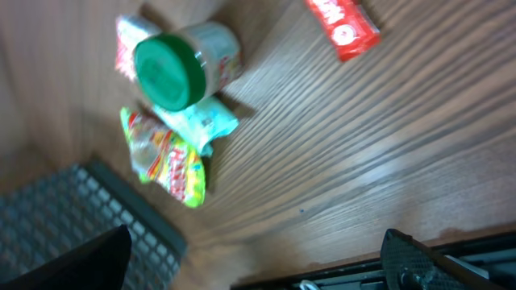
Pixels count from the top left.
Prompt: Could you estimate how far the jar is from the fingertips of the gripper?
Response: ~16.2 cm

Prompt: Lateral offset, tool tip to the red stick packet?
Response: 7.3 cm to the right

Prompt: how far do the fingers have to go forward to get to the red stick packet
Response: ~14.1 cm

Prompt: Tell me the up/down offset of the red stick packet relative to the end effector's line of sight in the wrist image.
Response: 6.6 cm up

